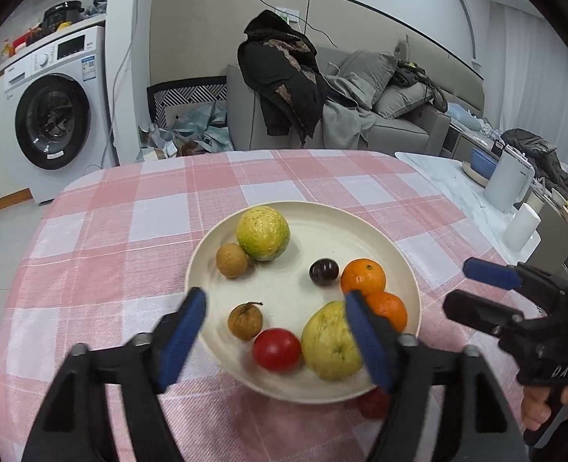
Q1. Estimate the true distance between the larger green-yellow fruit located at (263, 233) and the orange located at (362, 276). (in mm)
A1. Looks like 91 millimeters.

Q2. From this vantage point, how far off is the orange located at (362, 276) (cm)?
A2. Approximately 18.8 centimeters.

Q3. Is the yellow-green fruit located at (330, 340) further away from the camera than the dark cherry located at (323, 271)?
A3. no

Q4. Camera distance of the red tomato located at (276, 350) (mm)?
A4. It's about 140 millimeters away.

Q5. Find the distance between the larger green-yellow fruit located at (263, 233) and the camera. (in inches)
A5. Roughly 7.9 inches.

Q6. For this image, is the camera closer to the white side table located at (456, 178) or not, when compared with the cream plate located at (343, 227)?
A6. no

